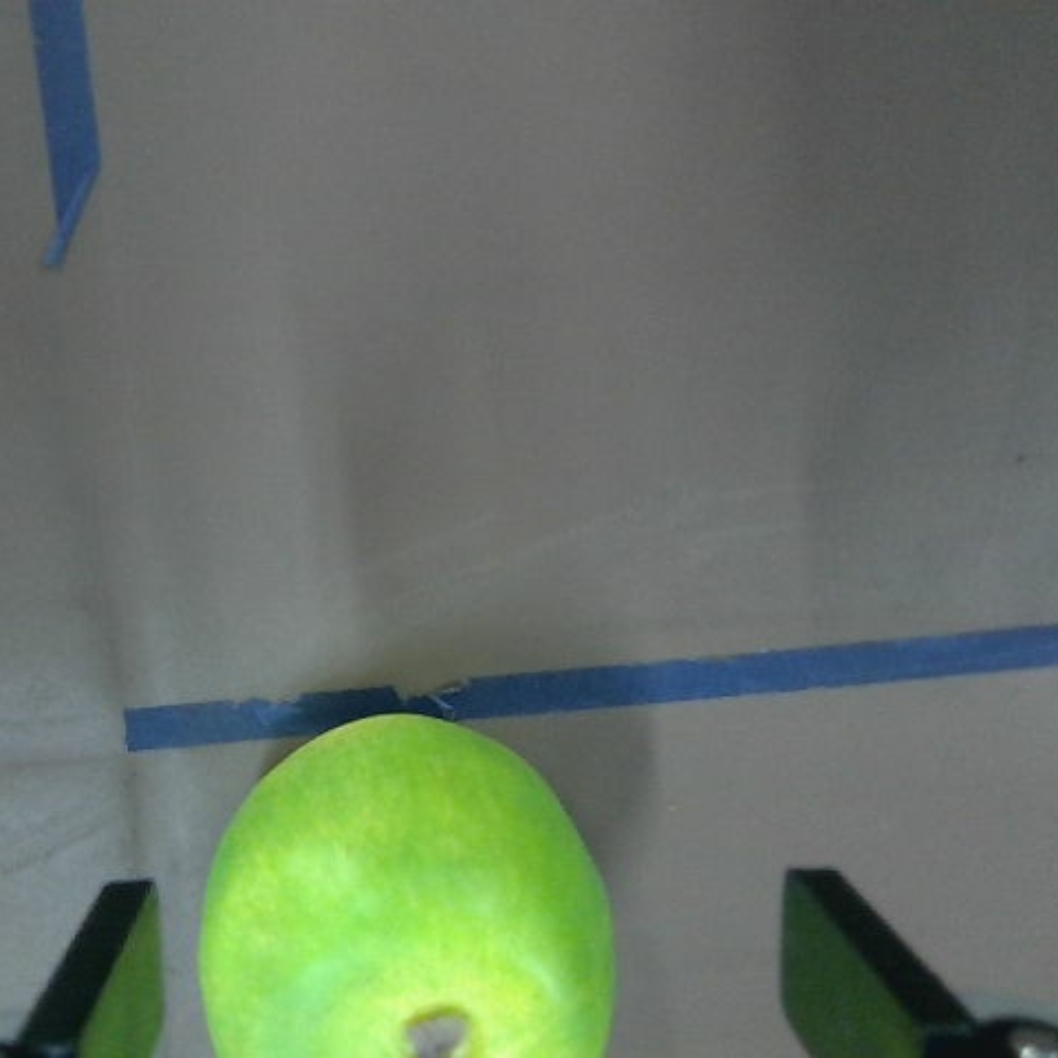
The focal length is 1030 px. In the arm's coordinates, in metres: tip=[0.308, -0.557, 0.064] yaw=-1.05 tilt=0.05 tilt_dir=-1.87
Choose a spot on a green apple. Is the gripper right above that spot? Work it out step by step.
Green apple: pixel (406, 904)
Spot straight below the gripper: (456, 864)
Error right in the image ~ -0.008 m
Error up in the image ~ -0.004 m
Image right, in the arm's axes = (cos(yaw), sin(yaw)) = (cos(-1.05), sin(-1.05)) = (0.498, -0.867)
Image up, in the arm's axes = (-sin(yaw), cos(yaw)) = (0.867, 0.498)
Move = error right * image right + error up * image up = -0.008 * (0.498, -0.867) + (-0.004) * (0.867, 0.498) = (-0.007, 0.005) m
Target = tip + move = (0.308, -0.557) + (-0.007, 0.005) = (0.301, -0.552) m
Distance to move = sqrt((-0.007)**2 + 0.005**2) = 0.009 m
Lined up (within 0.02 m)? 0.009 < 0.02, so yes
